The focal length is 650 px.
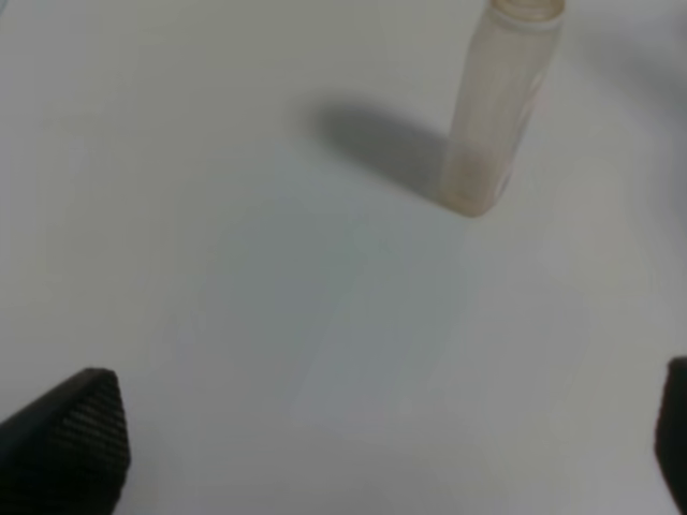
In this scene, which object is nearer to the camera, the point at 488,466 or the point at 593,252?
the point at 488,466

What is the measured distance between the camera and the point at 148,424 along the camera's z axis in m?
0.360

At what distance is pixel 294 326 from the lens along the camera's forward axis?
40.5cm

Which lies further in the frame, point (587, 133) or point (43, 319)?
point (587, 133)

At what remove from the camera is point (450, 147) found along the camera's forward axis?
442mm

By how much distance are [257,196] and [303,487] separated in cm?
20.9

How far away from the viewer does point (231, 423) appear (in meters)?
0.364

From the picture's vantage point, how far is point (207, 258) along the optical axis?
431mm

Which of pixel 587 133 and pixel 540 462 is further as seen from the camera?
pixel 587 133

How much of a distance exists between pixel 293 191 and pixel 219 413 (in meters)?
0.174

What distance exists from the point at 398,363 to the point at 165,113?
27.2 centimetres

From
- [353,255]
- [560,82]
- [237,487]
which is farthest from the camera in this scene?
[560,82]

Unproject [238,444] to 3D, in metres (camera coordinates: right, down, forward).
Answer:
(-0.060, 0.100, 0.357)

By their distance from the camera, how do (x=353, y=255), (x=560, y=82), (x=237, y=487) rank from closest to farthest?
(x=237, y=487) → (x=353, y=255) → (x=560, y=82)

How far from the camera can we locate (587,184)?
0.499m

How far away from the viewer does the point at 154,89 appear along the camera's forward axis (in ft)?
1.719

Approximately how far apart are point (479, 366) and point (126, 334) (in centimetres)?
21.4

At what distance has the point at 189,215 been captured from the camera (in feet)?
1.479

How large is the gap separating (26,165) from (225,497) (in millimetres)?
282

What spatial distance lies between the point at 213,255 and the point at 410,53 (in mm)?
276

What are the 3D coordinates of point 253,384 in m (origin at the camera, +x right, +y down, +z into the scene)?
(-0.056, 0.072, 0.380)

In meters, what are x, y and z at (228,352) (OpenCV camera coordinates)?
(-0.073, 0.055, 0.391)

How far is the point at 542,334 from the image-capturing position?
415 mm
